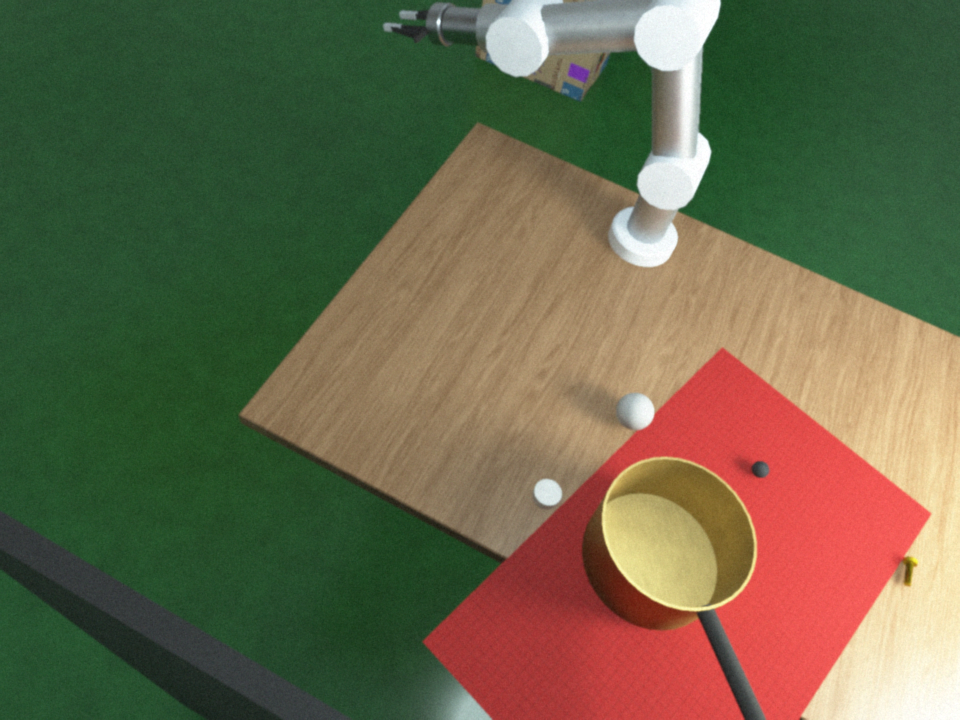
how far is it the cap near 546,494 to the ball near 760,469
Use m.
0.330
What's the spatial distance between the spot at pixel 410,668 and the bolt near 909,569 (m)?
0.987
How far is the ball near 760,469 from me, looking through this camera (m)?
1.101
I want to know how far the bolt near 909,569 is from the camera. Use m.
1.056
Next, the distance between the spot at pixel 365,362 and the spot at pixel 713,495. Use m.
0.542
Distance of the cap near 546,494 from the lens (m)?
1.042
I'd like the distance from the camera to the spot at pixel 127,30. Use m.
2.563
